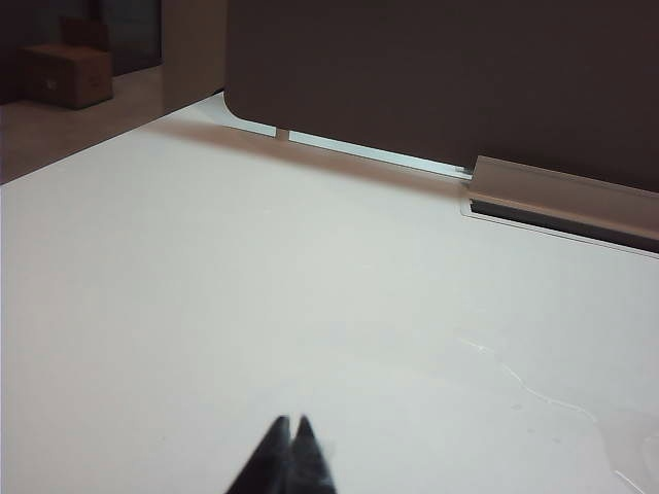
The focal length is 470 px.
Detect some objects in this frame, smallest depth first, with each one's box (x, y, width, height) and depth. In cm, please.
dark desk divider panel: [226, 0, 433, 191]; 65.3 cm
brown cardboard box: [21, 20, 92, 89]; 268.5 cm

